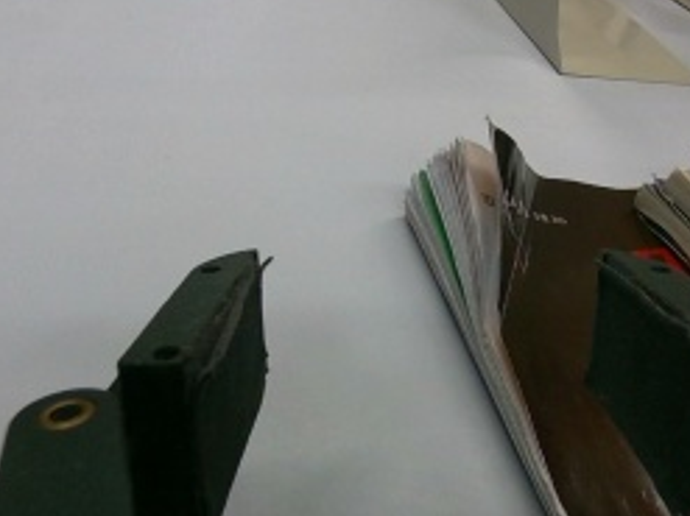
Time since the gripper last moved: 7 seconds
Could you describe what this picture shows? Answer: Two dark gripper fingers reach over a white surface where a worn magazine-like item with a brown cover lies, with a pale angular object at the top right.
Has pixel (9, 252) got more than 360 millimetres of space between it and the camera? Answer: No.
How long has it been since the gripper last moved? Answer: It has been 7 seconds since the gripper last moved.
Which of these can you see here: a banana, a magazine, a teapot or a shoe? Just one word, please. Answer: Magazine
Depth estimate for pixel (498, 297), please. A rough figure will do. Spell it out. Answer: One hundred forty-five millimetres.
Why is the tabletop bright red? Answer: It's not red; it's white.
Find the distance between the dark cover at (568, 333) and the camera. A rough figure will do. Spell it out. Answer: One hundred fifty-three millimetres.
